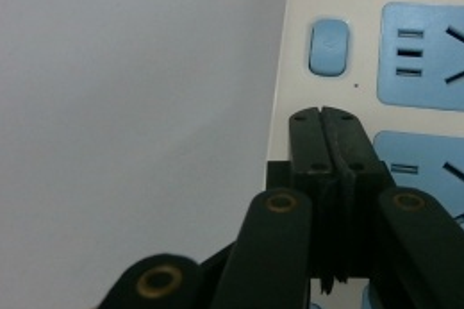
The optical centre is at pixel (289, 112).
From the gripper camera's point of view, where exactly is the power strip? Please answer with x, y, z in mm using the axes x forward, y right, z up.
(124, 47, 32)
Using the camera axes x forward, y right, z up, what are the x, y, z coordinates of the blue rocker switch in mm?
(124, 13, 20)
